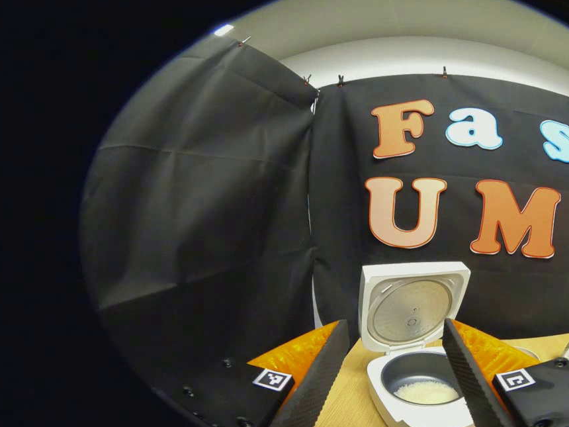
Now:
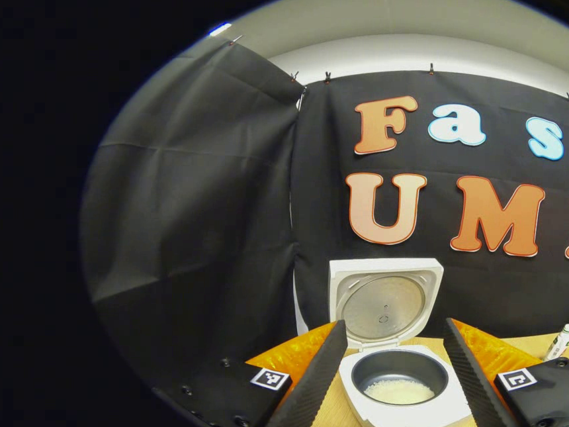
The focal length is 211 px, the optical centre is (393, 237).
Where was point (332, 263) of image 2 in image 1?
[365, 268]
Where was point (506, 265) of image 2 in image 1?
[524, 266]
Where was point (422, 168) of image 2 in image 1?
[441, 172]
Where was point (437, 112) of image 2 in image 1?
[453, 116]
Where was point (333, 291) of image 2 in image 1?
[367, 296]
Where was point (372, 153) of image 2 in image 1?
[390, 157]
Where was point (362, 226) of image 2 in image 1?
[382, 230]
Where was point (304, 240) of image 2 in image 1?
[323, 244]
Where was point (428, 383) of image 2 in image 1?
[452, 384]
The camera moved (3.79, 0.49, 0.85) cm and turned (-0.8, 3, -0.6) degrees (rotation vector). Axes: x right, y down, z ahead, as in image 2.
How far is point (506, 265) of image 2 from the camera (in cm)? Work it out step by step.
Match in image 1: (524, 266)
Lens distortion: too large to triangulate
Depth by eye ≈ 70.5 cm
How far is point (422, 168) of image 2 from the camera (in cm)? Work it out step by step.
Match in image 1: (441, 172)
Lens distortion: too large to triangulate
Depth by eye ≈ 77.9 cm
